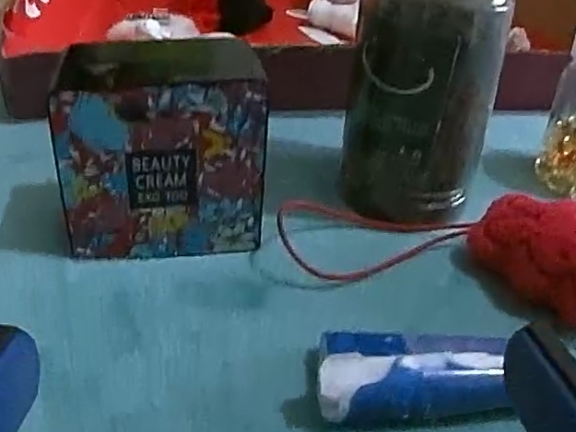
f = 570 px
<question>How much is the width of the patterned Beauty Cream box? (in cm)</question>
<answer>Probably around 6.7 cm.</answer>
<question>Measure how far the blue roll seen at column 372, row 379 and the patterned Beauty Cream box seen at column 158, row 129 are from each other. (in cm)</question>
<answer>Looks like 9.6 cm.</answer>
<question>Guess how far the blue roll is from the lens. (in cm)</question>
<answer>Its depth is about 13.4 cm.</answer>
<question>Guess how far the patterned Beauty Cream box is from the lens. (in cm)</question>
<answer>Close to 17.0 cm.</answer>
